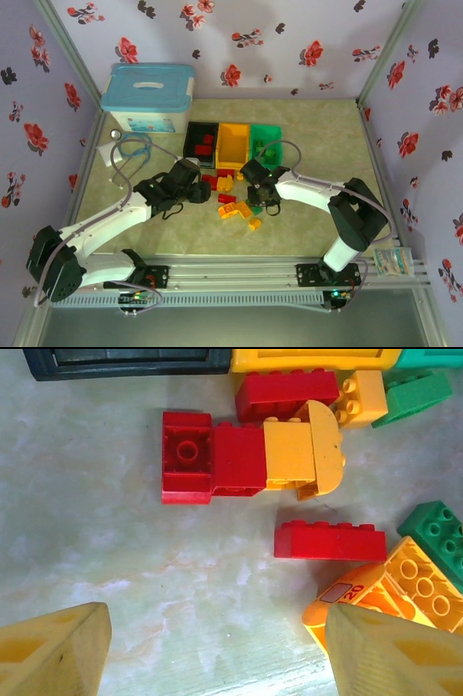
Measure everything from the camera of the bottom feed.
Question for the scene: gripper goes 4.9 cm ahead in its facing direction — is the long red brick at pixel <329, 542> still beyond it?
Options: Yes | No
Yes
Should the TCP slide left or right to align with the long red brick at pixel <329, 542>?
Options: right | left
right
